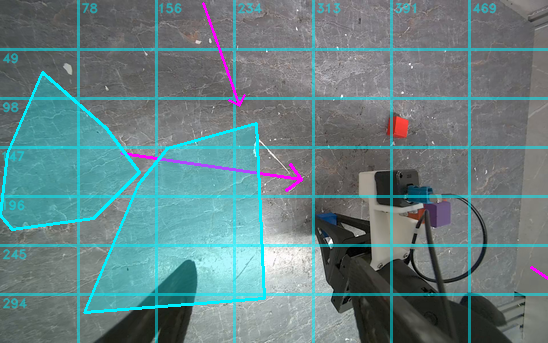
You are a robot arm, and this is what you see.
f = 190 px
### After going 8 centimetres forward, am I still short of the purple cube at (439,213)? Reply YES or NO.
YES.

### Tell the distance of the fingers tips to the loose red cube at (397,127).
Straight-line range from the fingertips to the loose red cube at (397,127): 33.4 centimetres.

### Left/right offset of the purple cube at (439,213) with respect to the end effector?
Relative to the jaws, the side-to-side position of the purple cube at (439,213) is 22.5 centimetres to the right.

